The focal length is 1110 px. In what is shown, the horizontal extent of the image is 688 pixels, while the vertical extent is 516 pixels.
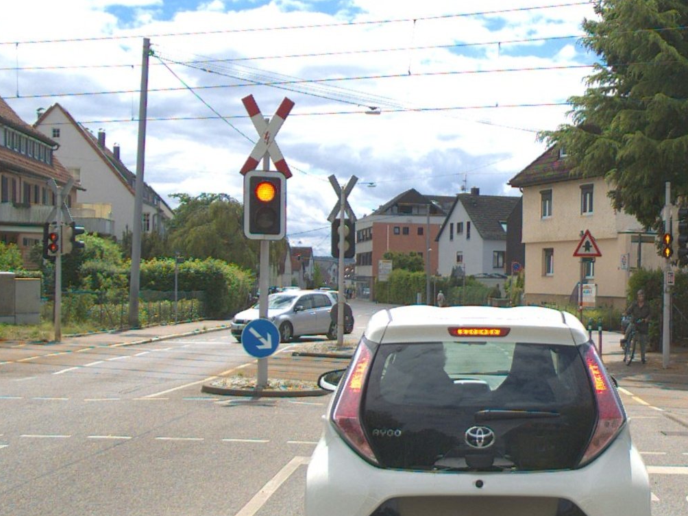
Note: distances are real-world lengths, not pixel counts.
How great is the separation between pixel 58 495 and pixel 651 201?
19881 millimetres

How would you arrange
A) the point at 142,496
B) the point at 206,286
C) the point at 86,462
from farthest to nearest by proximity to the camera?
the point at 206,286
the point at 86,462
the point at 142,496

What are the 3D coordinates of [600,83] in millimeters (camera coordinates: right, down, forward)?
(6324, -4117, 26980)

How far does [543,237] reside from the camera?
2201 inches

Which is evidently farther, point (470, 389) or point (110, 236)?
point (110, 236)

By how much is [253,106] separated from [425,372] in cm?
1282

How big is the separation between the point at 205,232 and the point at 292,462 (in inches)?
2465

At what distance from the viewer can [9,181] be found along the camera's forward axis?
59.1 metres

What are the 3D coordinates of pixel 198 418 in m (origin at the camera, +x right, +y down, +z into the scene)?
(-1.77, 1.88, 13.82)

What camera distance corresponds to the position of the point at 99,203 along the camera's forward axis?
271 feet

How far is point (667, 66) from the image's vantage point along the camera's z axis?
81.3 feet

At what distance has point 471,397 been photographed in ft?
20.0

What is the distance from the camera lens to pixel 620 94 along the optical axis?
2727 centimetres

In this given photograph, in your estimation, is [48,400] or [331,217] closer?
[48,400]

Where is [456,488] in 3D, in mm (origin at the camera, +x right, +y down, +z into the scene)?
(497, 971, 4852)

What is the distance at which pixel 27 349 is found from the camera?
29.0 metres

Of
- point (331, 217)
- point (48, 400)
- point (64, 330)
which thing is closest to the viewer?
point (48, 400)

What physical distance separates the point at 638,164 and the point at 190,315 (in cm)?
2996

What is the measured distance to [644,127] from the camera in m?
25.8

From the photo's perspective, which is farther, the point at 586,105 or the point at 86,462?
the point at 586,105

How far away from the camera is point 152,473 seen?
31.8 ft

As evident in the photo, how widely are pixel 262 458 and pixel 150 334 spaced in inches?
1088

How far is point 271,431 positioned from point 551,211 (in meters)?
44.5
